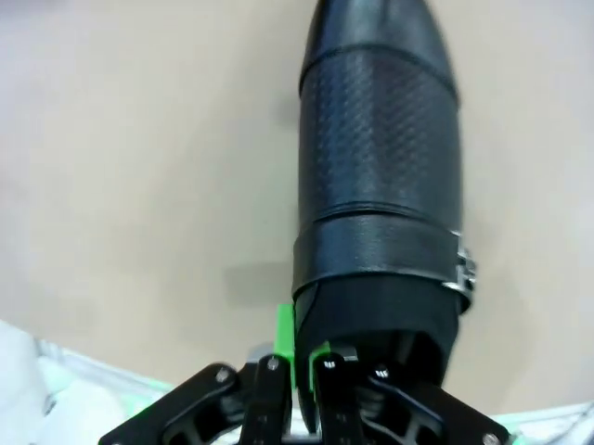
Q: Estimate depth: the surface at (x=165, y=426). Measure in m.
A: 0.076 metres
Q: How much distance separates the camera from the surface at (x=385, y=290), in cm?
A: 10.4 centimetres
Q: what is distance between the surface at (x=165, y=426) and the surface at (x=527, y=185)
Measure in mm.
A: 228 millimetres
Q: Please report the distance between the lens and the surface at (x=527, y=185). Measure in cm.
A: 18.1 centimetres
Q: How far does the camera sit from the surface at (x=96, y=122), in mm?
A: 194 millimetres
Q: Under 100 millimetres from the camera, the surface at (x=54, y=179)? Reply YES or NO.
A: NO
